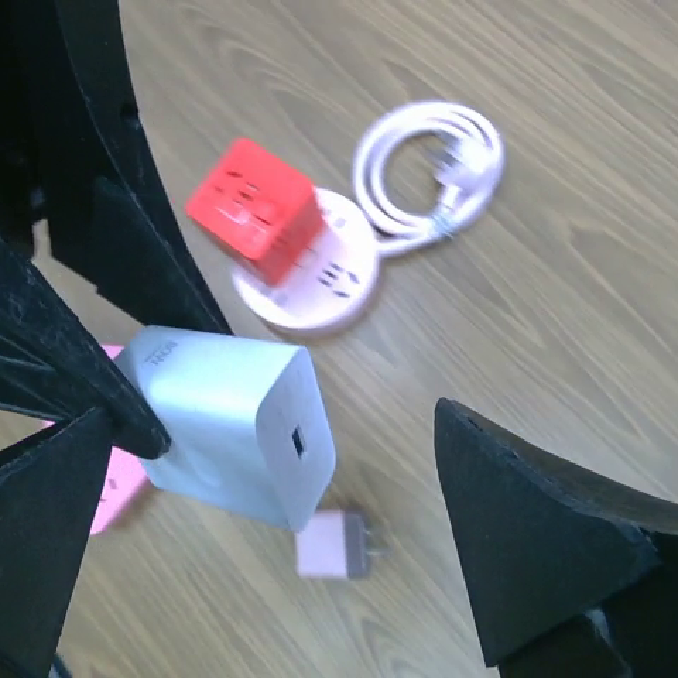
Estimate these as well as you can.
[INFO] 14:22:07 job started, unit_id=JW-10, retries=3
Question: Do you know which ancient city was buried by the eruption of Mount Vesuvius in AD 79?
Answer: Pompeii was buried by that eruption, along with nearby towns such as Herculaneum.

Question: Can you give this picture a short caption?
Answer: Gripper among chargers and plugs

Question: Robot, how far are your fingertips from the charger @ (x=239, y=431) in centimetres? Use a full sentence.
Answer: Right now, the charger @ (x=239, y=431) is 1.0 cm from the gripper tips.

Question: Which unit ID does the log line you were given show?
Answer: The log line shows the unit ID JW-10.

Question: What's the left-right separation from the fingertips to the point @ (x=113, y=497) in centimetres? Use a full sentence.
Answer: To line the gripper up with the point @ (x=113, y=497), it needs to move 11.3 cm to the left.

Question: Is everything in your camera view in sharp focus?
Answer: No, the image is rather soft, and the items on the table look blurry.

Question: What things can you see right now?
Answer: I can see black gripper fingers, a white charger with a port, a red cube with sockets, a round white socket unit with a coiled cord, a small plug-in adapter and a pink object, all over a wood-grain surface.

